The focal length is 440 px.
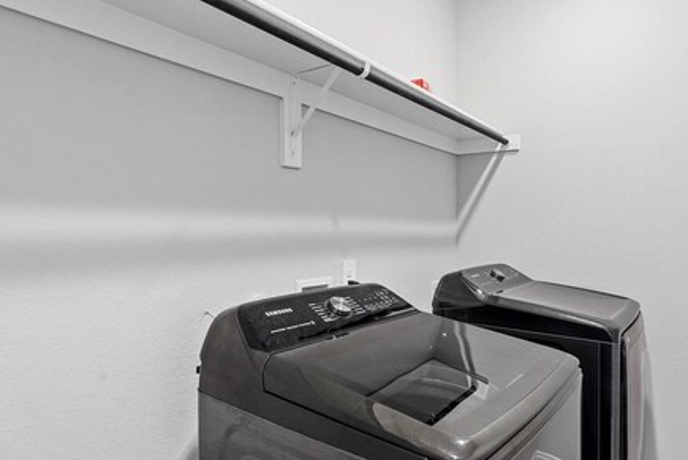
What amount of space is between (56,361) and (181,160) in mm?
500

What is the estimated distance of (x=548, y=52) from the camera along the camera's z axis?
2.15 meters

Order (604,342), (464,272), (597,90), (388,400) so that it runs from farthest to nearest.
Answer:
(597,90) > (464,272) > (604,342) > (388,400)

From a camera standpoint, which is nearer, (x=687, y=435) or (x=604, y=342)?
(x=604, y=342)

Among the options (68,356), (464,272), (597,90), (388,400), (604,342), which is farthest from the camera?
(597,90)

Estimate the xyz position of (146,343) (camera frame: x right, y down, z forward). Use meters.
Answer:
(-0.44, 0.26, 1.02)

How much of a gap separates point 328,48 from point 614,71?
1624mm

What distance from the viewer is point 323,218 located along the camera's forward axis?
1.50m

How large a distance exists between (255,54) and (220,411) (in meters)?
0.89

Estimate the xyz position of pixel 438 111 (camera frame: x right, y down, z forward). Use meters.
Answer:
(0.35, -0.44, 1.60)

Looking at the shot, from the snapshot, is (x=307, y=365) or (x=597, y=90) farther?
(x=597, y=90)

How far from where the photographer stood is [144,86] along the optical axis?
40.5 inches

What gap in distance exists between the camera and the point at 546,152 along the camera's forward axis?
2149 mm

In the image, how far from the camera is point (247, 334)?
36.8 inches

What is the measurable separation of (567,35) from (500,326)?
1.54m

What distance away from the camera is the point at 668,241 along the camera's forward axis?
1853 mm

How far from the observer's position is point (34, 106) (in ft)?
2.82

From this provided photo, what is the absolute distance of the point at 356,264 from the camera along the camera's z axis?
5.39 ft

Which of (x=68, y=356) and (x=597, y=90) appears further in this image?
(x=597, y=90)

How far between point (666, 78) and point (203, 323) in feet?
6.95

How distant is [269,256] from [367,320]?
36 cm

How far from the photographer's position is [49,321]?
0.87 m

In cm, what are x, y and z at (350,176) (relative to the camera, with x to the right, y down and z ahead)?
(3, -20, 161)
